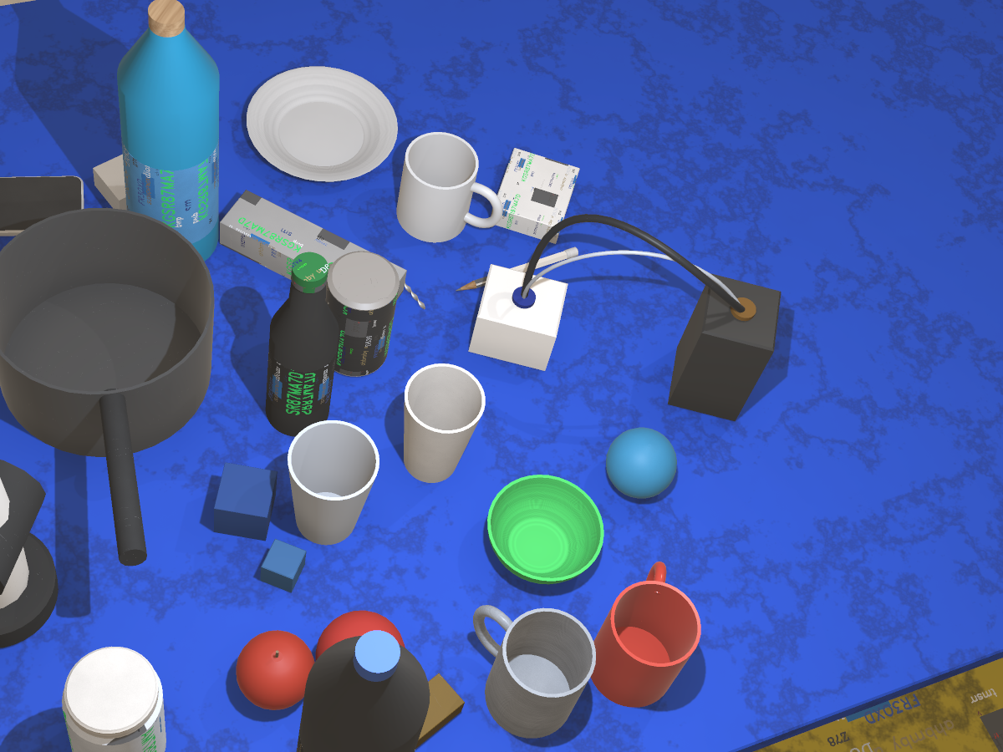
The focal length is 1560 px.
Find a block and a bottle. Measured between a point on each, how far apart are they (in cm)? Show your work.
Block: at (282, 566), depth ≈ 135.9 cm
Bottle: at (302, 350), depth ≈ 134.3 cm
Difference across the image ≈ 18.9 cm
Depth difference = 135.9 − 134.3 = 1.6 cm
Total distance = √(difference across the image² + depth difference²) = √(18.9² + 1.6²) = 19.0 cm
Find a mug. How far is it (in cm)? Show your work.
Pixel: (539, 663)
Edges: (490, 671), (592, 671)
Size in the image = 592 − 490 = 102 px
Real size ≈ 8.5 cm
Depth = focal length × real size / size in the image = 1560 × 8.5 / 102 = 130.0 cm
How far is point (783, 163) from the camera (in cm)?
174.4
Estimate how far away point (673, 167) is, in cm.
171.5
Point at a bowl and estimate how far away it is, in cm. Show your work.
Pixel: (545, 529)
Edges: (503, 488), (584, 569)
Size in the image = √((584 − 503)² + (569 − 488)²) = 115 px
Real size ≈ 10.4 cm
Depth = focal length × real size / size in the image = 1560 × 10.4 / 115 = 141.1 cm
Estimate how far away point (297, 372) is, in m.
1.368
